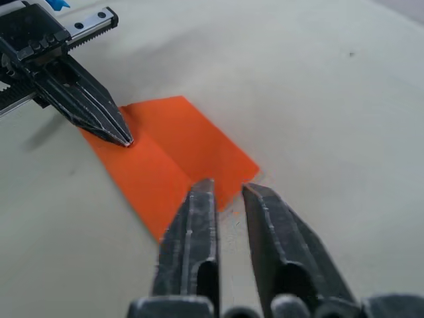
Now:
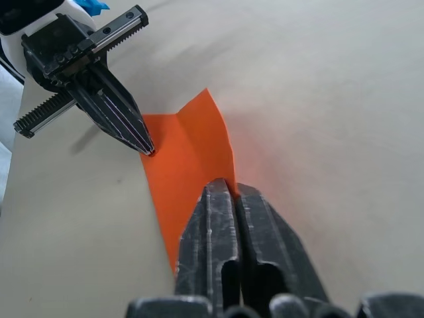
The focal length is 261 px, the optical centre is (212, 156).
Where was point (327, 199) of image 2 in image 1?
[259, 161]
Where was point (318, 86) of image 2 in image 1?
[240, 80]
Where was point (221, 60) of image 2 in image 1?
[155, 59]
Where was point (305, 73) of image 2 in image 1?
[229, 70]
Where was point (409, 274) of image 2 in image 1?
[314, 199]
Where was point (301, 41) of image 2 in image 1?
[221, 45]
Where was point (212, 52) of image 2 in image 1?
[145, 52]
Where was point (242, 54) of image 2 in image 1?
[173, 54]
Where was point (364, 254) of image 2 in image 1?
[287, 193]
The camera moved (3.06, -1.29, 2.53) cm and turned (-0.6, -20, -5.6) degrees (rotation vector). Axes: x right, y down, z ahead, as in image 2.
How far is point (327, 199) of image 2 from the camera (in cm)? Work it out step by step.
Same point in image 1: (259, 161)
Lens distortion: small
Without the rotation = (259, 161) rotated by (0.6, 20, 5.6) degrees = (363, 169)
Shift in x = 363 − 327 = 36 px
Pixels from centre = 363 − 212 = 151 px
Depth = (focal length × move right − pixels from centre × move ahead) / shift = (261 × 3.06 − 151 × 2.53) / 36 = (798.66 − 382.03) / 36 = 416.63 / 36 = 11.6 cm
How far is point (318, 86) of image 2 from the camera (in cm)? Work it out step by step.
Same point in image 1: (240, 80)
Lens distortion: small
Without the rotation = (240, 80) rotated by (0.6, 20, 5.6) degrees = (349, 76)
Shift in x = 349 − 318 = 31 px
Pixels from centre = 349 − 212 = 137 px
Depth = (focal length × move right − pixels from centre × move ahead) / shift = (261 × 3.06 − 137 × 2.53) / 31 = (798.66 − 346.61) / 31 = 452.05 / 31 = 14.6 cm
